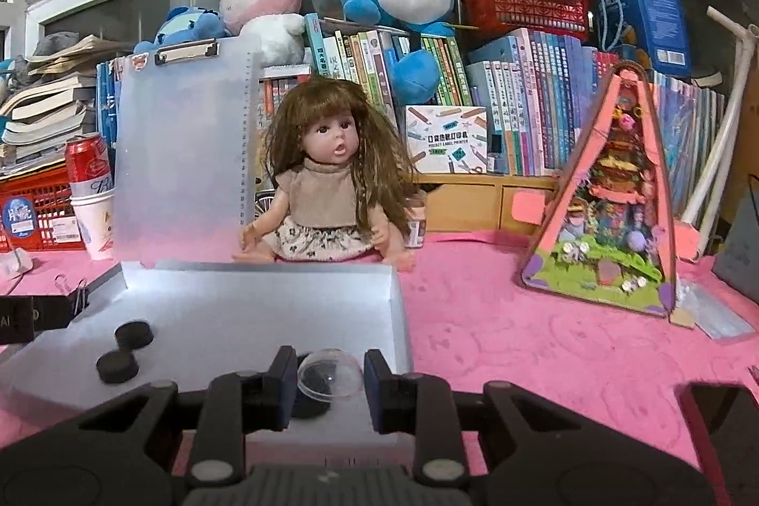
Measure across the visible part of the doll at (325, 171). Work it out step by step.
Actual size: about 18.6 cm
Edge pixels: (266, 169), (412, 176)
Size in pixels = sqrt((412 - 266)^2 + (176 - 169)^2) = 146 px
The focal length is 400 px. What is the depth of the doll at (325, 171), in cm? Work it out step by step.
Depth = focal length * actual size / size in pixels = 400 * 18.6 / 146 = 51.0 cm
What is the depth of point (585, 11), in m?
0.45
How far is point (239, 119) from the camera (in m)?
0.49
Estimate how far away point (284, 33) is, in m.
0.54
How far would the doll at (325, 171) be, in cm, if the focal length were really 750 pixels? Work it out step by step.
Depth = focal length * actual size / size in pixels = 750 * 18.6 / 146 = 95.5 cm
